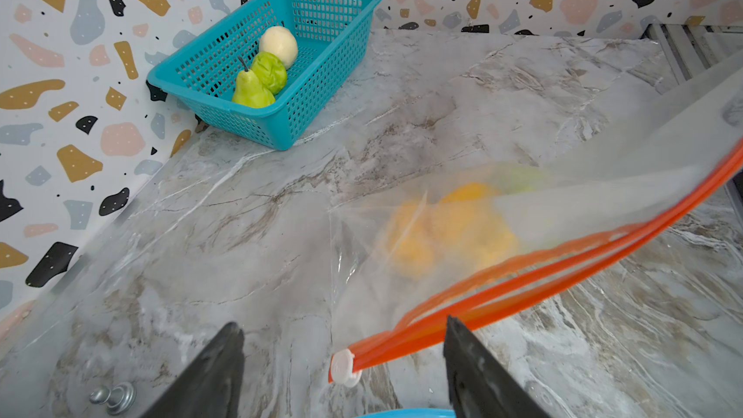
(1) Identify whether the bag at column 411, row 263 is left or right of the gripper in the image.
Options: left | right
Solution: right
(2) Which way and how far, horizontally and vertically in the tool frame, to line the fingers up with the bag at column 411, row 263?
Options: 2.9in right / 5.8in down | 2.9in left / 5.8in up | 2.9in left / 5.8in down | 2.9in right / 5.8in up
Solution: 2.9in right / 5.8in down
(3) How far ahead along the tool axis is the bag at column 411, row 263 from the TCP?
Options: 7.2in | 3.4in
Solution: 7.2in
